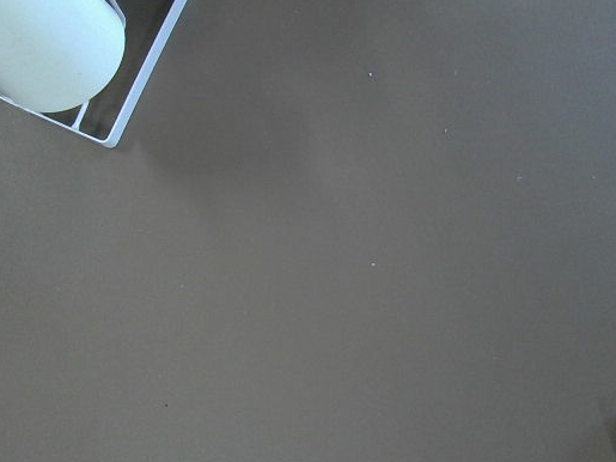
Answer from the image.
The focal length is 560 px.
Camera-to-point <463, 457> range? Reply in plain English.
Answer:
Point <463, 457> sits about 14.0 inches away.
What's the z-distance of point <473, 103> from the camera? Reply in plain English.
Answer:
The depth is 15.1 inches.
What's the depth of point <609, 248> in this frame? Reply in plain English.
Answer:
Point <609, 248> sits about 14.5 inches away.
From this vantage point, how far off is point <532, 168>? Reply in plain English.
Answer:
The camera is 14.8 inches from point <532, 168>.
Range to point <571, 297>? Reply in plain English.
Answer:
Its depth is about 14.4 inches.
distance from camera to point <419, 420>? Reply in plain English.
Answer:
Depth: 14.2 inches.
